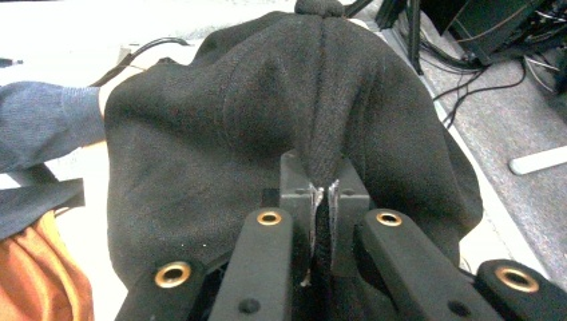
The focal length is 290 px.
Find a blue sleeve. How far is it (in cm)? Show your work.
Position in the image: (52, 123)
Edge pixels: (52, 84), (52, 158)
Size in pixels = 158 − 84 = 74 px
Physical size ≈ 10.8 cm
Distance = focal length × physical size ÷ size in pixels = 290 × 10.8 ÷ 74 = 42.3 cm
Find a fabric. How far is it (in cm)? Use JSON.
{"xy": [46, 294], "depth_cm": 38.3}
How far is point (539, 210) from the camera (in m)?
1.149
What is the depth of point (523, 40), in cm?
139.9
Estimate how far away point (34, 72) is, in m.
1.088
